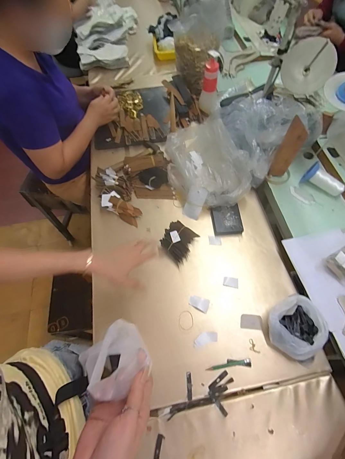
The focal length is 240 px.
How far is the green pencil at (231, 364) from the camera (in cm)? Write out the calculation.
Edge pixels: (207, 368), (251, 364)
True size parallel to the image plane ~ 10.2 cm
Apparent size = sqrt((251 - 207)**2 + (368 - 364)**2) = 44 px
Depth = focal length * true size / apparent size = 240 * 10.2 / 44 = 55.6 cm
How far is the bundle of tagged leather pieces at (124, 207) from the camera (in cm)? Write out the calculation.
Edge pixels: (101, 194), (138, 218)
True size parallel to the image plane ~ 13.4 cm
Apparent size = sqrt((138 - 101)**2 + (218 - 194)**2) = 44 px
Depth = focal length * true size / apparent size = 240 * 13.4 / 44 = 73.1 cm
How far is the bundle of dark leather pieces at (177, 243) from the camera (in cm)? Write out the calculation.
Edge pixels: (188, 227), (167, 256)
True size parallel to the image plane ~ 10.1 cm
Apparent size = sqrt((188 - 167)**2 + (256 - 227)**2) = 36 px
Depth = focal length * true size / apparent size = 240 * 10.1 / 36 = 67.3 cm
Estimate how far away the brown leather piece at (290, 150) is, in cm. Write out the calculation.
Edge pixels: (300, 118), (269, 176)
True size parallel to the image plane ~ 18.2 cm
Apparent size = sqrt((300 - 269)**2 + (176 - 118)**2) = 66 px
Depth = focal length * true size / apparent size = 240 * 18.2 / 66 = 66.2 cm
